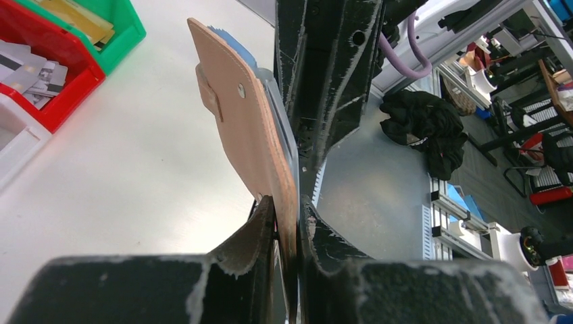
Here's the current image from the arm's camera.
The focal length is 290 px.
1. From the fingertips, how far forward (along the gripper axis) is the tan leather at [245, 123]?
The tan leather at [245, 123] lies ahead of the gripper tips, along the gripper axis, by 2.6 centimeters.
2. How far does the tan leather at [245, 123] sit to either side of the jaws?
Centering the tool tip on the tan leather at [245, 123] calls for a sideways translation of 2.0 centimeters to the left.
